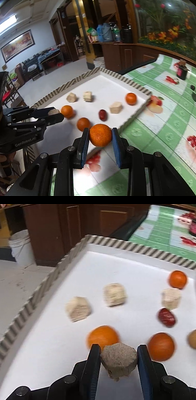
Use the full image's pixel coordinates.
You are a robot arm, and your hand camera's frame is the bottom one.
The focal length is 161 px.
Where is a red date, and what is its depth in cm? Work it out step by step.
Pixel: (167, 317)
Edge pixels: (159, 310), (174, 325)
Span in the image = √((174 − 159)² + (325 − 310)²) = 21 px
Real span ≈ 2.8 cm
Depth = focal length × real span ÷ span in the image = 161 × 2.8 ÷ 21 = 21.5 cm
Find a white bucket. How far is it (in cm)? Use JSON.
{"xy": [22, 247], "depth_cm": 139.7}
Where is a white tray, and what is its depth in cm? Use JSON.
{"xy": [135, 264], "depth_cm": 28.9}
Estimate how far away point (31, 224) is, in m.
1.199
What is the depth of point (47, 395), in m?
0.064
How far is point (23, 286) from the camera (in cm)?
136.0
